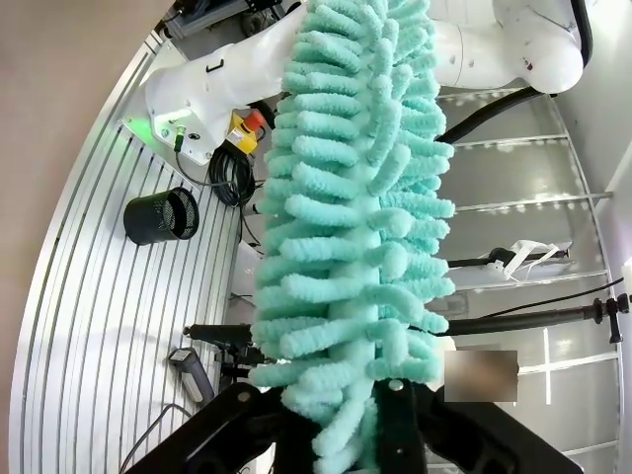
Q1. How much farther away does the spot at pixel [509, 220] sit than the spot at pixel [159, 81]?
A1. 181.4 centimeters

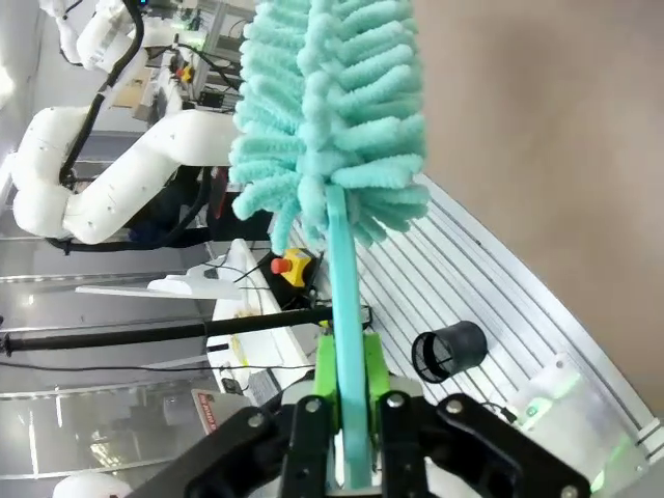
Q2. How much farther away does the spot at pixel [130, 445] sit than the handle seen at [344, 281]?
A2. 206.0 centimeters

